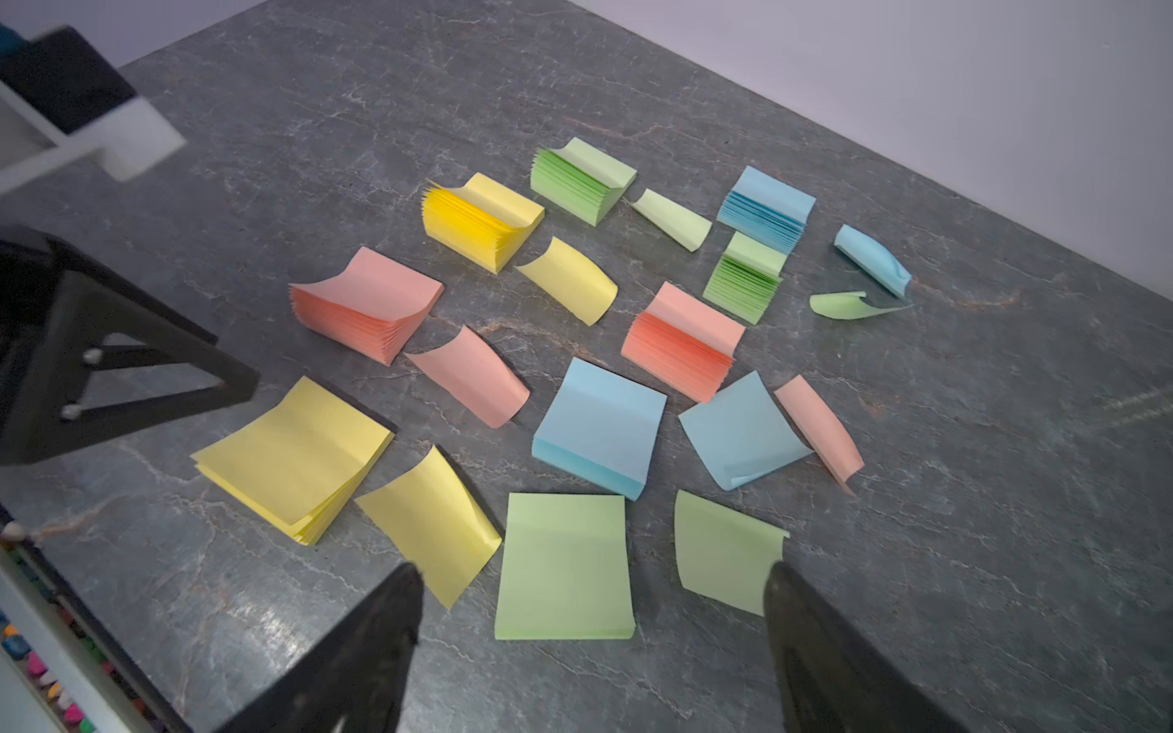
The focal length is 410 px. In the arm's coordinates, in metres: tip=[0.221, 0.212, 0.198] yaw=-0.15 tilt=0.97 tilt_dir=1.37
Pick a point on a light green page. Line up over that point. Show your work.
Light green page: pixel (564, 597)
Spot straight below the gripper: (570, 596)
Offset right in the image ≈ -0.003 m
Offset up in the image ≈ 0.000 m
Image right, in the arm's axes = (cos(yaw), sin(yaw)) = (cos(-0.15), sin(-0.15)) = (0.989, -0.149)
Image up, in the arm's axes = (-sin(yaw), cos(yaw)) = (0.149, 0.989)
Move = offset right × image right + offset up × image up = -0.003 × (0.989, -0.149) + 0.000 × (0.149, 0.989) = (-0.003, 0.000) m
Goal = tip + move = (0.221, 0.212) + (-0.003, 0.000) = (0.218, 0.212) m
Distance to move = √((-0.003)² + 0.000²) = 0.003 m
Lined up before the move (within 0.02 m)? 0.003 < 0.02, so yes
